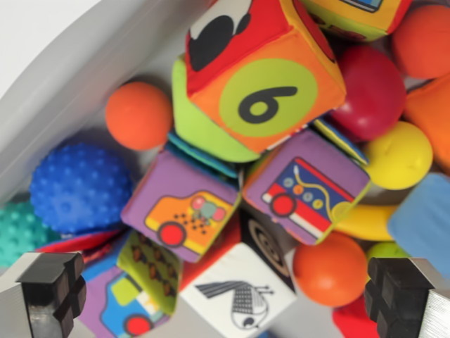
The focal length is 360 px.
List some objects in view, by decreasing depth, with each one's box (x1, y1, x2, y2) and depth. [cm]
1. green ball: [366, 242, 410, 261], 35.2 cm
2. teal spiky ball: [0, 202, 60, 267], 32.9 cm
3. orange ball: [293, 232, 367, 307], 32.9 cm
4. yellow ball: [364, 121, 433, 190], 30.5 cm
5. orange ball: [105, 82, 173, 151], 30.0 cm
6. blue spiky ball: [30, 144, 132, 234], 29.3 cm
7. orange ball: [392, 5, 450, 79], 28.6 cm
8. red ball: [330, 46, 406, 142], 27.9 cm
9. orange number cube: [186, 0, 345, 153], 21.3 cm

